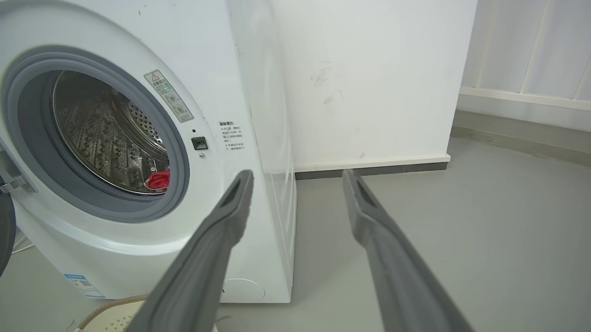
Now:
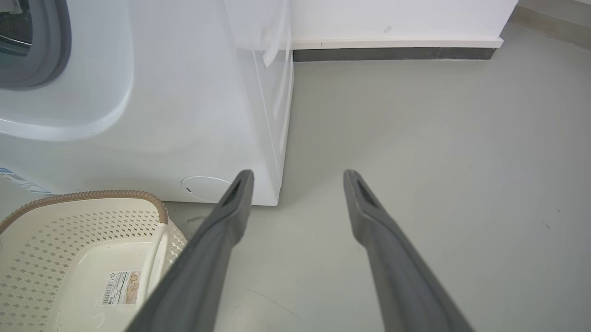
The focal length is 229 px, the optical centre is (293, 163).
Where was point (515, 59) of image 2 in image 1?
[466, 166]
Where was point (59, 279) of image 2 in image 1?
out of view
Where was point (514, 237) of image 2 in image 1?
[485, 315]
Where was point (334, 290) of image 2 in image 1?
out of view
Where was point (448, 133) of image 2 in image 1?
[420, 232]
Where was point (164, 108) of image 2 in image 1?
hidden
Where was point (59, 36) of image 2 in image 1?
[176, 199]
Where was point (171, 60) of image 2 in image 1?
hidden
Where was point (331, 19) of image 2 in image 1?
[321, 152]
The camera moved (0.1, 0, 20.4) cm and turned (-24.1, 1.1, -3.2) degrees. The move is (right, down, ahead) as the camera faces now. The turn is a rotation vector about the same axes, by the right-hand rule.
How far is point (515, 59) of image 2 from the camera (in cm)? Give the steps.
Match in image 1: (466, 166)
Lens distortion: too large to triangulate
Depth ≈ 75.0 cm
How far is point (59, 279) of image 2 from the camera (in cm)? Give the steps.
Match in image 1: out of view, so can't triangulate
Depth ≈ 40.8 cm
